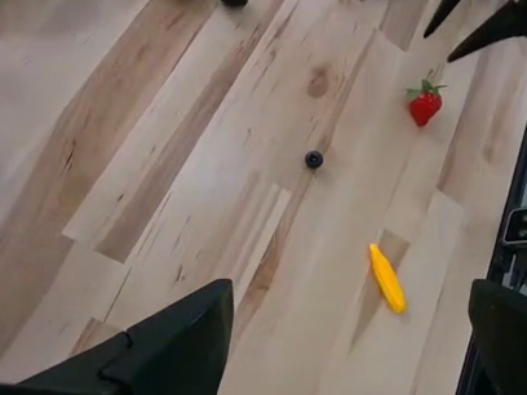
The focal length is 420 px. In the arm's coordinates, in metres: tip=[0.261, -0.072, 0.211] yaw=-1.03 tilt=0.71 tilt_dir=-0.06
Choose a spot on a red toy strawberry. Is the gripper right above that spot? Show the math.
Red toy strawberry: pixel (425, 97)
Where the gripper would land: (200, 314)
Error right in the image ≈ 0.206 m
Error up in the image ≈ 0.218 m
Image right, in the arm's axes = (cos(yaw), sin(yaw)) = (cos(-1.03), sin(-1.03)) = (0.515, -0.857)
Image up, in the arm's axes = (-sin(yaw), cos(yaw)) = (0.857, 0.515)
Move = error right × image right + error up × image up = 0.206 × (0.515, -0.857) + 0.218 × (0.857, 0.515) = (0.293, -0.064) m
Goal = tip + move = (0.261, -0.072) + (0.293, -0.064) = (0.554, -0.136) m
Distance to move = √(0.293² + (-0.064)²) = 0.300 m
Lined up (within 0.02 m)? 0.300 ≥ 0.02, so no
